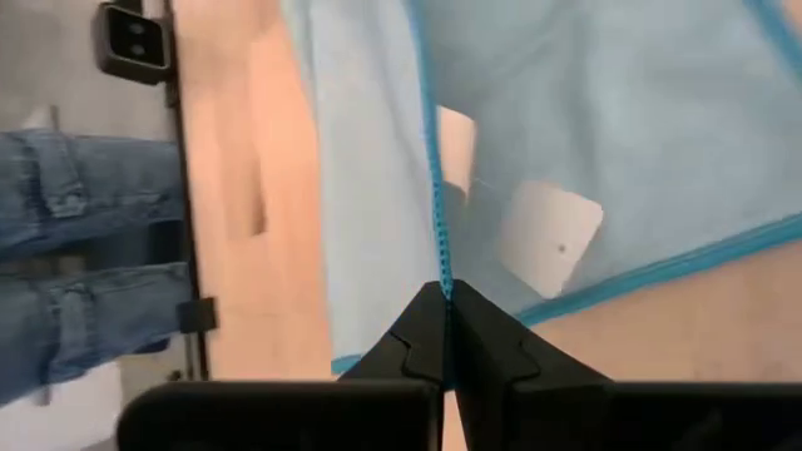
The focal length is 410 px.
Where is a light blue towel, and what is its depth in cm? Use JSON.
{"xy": [630, 95], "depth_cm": 14.9}
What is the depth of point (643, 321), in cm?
14.7
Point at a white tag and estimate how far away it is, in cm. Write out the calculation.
Position in the image: (553, 219)
Opposite edges: (518, 277), (567, 192)
Size in pixels = √((567 − 518)² + (277 − 192)²) = 98 px
True size ≈ 4.1 cm
Distance from the camera = focal length × true size ÷ size in pixels = 410 × 4.1 ÷ 98 = 17.2 cm
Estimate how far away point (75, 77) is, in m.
2.585
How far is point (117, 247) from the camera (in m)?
0.807
